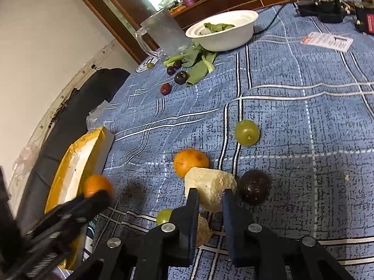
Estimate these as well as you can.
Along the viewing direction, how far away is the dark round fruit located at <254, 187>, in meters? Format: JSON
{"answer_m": 0.121}

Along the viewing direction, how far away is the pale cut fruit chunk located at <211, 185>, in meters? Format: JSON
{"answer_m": 0.119}

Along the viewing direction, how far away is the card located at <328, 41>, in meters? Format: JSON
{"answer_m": 0.194}

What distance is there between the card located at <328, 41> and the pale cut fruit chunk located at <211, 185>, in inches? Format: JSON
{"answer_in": 11.0}

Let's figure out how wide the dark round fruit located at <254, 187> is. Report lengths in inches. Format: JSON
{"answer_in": 1.0}

